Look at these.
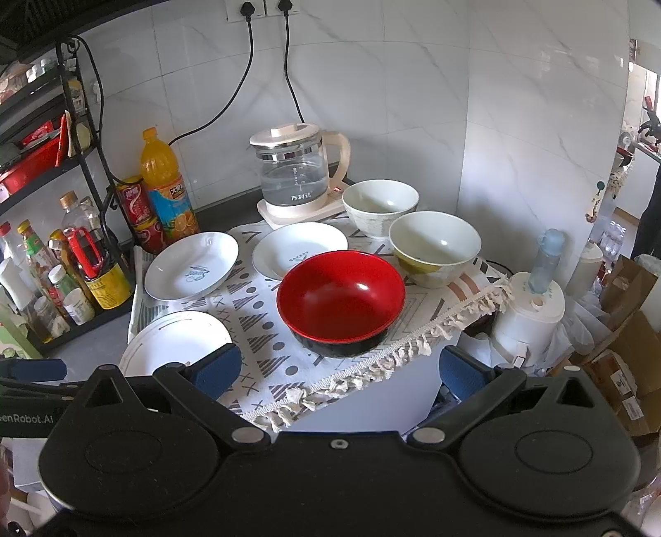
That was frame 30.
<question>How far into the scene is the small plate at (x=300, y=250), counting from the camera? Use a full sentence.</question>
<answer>The estimated depth of the small plate at (x=300, y=250) from the camera is 0.596 metres.</answer>
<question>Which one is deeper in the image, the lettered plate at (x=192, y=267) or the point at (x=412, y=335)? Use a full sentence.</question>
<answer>In this photo, of the point at (x=412, y=335) and the lettered plate at (x=192, y=267), the more distant one is the lettered plate at (x=192, y=267).</answer>
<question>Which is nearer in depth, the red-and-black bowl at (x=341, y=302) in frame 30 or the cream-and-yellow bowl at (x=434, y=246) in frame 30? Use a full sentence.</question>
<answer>Of the two, the red-and-black bowl at (x=341, y=302) in frame 30 and the cream-and-yellow bowl at (x=434, y=246) in frame 30, the one nearest the camera is the red-and-black bowl.</answer>
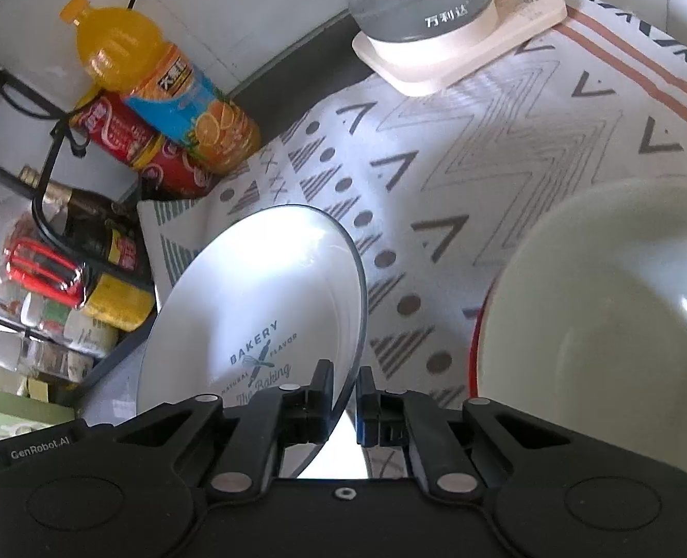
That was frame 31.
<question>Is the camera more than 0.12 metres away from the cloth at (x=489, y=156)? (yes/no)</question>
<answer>Yes</answer>
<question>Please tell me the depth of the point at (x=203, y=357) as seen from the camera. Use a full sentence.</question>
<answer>The camera sees the point at (x=203, y=357) at a depth of 0.209 metres.</answer>
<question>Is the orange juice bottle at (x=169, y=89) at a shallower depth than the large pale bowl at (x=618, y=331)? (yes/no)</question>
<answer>No</answer>
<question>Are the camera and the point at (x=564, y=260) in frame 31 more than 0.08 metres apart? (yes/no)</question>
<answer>Yes</answer>
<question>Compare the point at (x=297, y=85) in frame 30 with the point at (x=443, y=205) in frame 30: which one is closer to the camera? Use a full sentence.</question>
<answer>The nearer to the camera, of the point at (x=297, y=85) in frame 30 and the point at (x=443, y=205) in frame 30, is the point at (x=297, y=85) in frame 30.</answer>
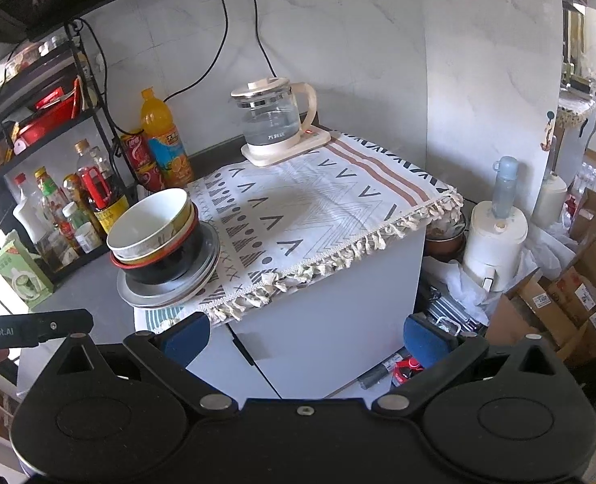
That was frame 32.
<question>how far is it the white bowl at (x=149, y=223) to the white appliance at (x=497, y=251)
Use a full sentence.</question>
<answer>A straight line from the white bowl at (x=149, y=223) to the white appliance at (x=497, y=251) would be 0.935 metres long.</answer>
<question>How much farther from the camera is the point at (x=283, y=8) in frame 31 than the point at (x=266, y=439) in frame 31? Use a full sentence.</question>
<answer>Seen from the camera, the point at (x=283, y=8) in frame 31 lies further off than the point at (x=266, y=439) in frame 31 by about 0.306 metres.</answer>
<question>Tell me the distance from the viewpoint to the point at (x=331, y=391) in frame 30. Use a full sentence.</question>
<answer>The point at (x=331, y=391) in frame 30 has a depth from the camera of 0.392 metres.</answer>
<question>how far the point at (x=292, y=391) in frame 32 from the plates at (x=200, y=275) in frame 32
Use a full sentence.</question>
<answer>From the point at (x=292, y=391) in frame 32 to the plates at (x=200, y=275) in frame 32 it is 0.558 metres.</answer>
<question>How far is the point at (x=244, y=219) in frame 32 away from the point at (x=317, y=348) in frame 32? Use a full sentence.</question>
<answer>Measured point to point, the point at (x=244, y=219) in frame 32 and the point at (x=317, y=348) in frame 32 are 0.375 metres apart.</answer>
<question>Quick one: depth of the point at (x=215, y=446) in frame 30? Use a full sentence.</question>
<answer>From the lens, the point at (x=215, y=446) in frame 30 is about 0.050 metres away.</answer>
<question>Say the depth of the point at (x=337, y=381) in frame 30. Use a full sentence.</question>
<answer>Along the camera's viewing axis, the point at (x=337, y=381) in frame 30 is 0.397 metres out.</answer>
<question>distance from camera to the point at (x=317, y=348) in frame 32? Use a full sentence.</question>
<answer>The depth of the point at (x=317, y=348) in frame 32 is 0.731 metres.</answer>
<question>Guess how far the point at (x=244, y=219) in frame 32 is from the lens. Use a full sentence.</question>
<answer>The point at (x=244, y=219) in frame 32 has a depth from the camera of 0.597 metres.</answer>
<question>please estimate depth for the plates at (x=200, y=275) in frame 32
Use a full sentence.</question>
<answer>By my estimate, the plates at (x=200, y=275) in frame 32 is 0.442 metres from the camera.</answer>
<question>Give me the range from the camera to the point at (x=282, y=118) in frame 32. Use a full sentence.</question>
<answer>The point at (x=282, y=118) in frame 32 lies at roughly 0.703 metres from the camera.</answer>
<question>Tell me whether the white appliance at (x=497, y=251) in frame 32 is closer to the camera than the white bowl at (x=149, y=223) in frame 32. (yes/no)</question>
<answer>No</answer>
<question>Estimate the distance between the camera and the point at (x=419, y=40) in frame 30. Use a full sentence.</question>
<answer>Along the camera's viewing axis, the point at (x=419, y=40) in frame 30 is 0.718 metres out.</answer>
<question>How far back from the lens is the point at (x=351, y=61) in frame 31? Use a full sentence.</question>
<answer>The point at (x=351, y=61) in frame 31 is at a depth of 0.412 metres.</answer>
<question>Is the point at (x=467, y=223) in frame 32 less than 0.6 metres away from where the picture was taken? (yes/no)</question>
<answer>No</answer>
